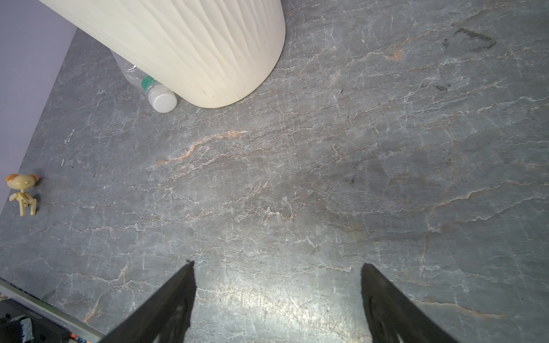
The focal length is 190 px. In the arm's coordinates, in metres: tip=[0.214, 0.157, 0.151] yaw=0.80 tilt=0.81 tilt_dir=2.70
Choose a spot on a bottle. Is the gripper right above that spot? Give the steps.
Bottle: at (161, 97)
Where the gripper would land: (314, 246)
Gap right in the picture ≈ -0.230 m
Gap up in the picture ≈ 0.211 m
Picture right, in the arm's axes = (cos(yaw), sin(yaw)) = (cos(0.80), sin(0.80)) = (0.697, 0.717)
Picture up, in the arm's axes = (-sin(yaw), cos(yaw)) = (-0.717, 0.697)
Move = gap right × picture right + gap up × picture up = -0.230 × (0.697, 0.717) + 0.211 × (-0.717, 0.697) = (-0.312, -0.018) m
Target = tip + move = (0.214, 0.157) + (-0.312, -0.018) = (-0.098, 0.139) m
Length of the move = √((-0.312)² + (-0.018)²) = 0.313 m
Lined up (within 0.02 m)? 0.313 ≥ 0.02, so no
